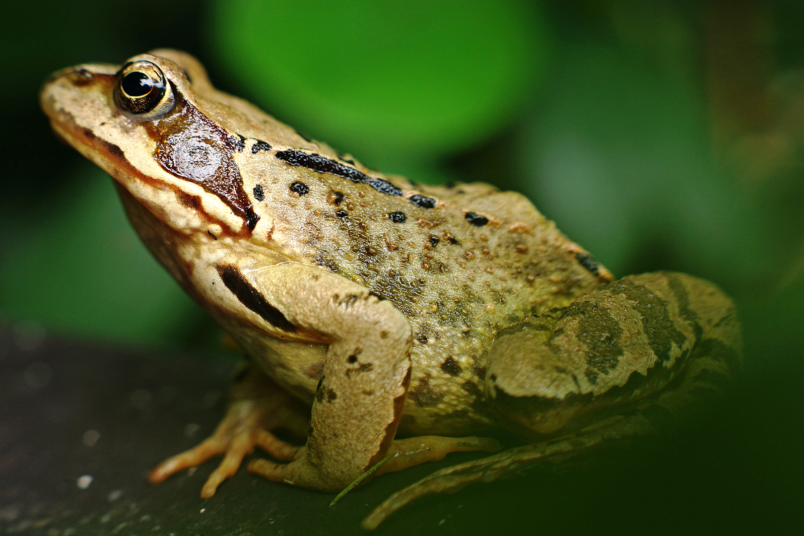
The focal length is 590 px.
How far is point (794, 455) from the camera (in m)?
0.031
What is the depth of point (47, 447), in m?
0.072
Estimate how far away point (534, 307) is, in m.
0.060
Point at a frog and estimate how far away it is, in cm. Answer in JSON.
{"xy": [382, 295], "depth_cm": 5.8}
